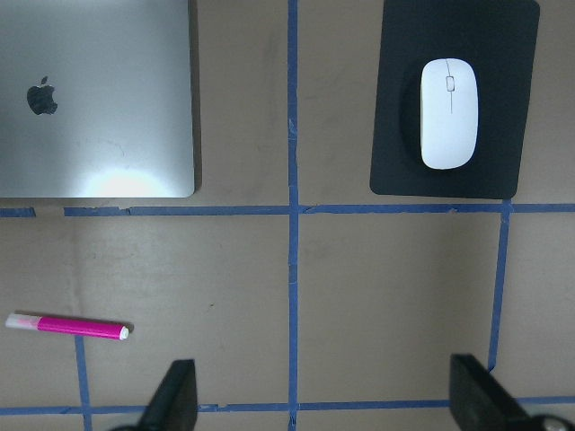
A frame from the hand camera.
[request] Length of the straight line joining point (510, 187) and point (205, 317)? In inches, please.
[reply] The estimated distance from point (205, 317) to point (510, 187) is 14.8 inches.
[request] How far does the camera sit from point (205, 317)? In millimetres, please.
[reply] The depth of point (205, 317) is 478 millimetres.
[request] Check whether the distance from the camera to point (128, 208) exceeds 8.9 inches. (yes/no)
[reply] Yes
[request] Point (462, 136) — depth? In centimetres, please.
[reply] Point (462, 136) is at a depth of 42.4 centimetres.
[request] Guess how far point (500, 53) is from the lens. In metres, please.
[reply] Point (500, 53) has a depth from the camera of 0.436 metres.
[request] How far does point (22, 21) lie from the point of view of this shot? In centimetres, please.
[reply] The camera sees point (22, 21) at a depth of 41.4 centimetres.
